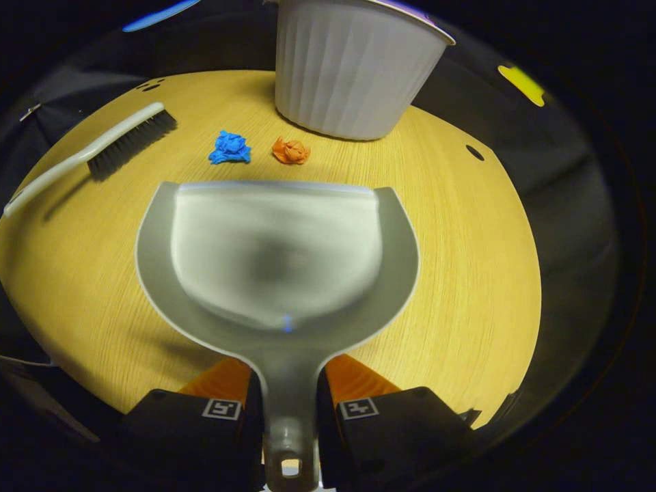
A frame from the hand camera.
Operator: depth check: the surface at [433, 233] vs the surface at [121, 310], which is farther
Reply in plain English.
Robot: Farther: the surface at [433, 233]
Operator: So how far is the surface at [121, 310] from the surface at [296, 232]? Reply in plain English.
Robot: Roughly 16.9 cm in a straight line.
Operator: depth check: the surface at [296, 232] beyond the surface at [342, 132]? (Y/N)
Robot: N
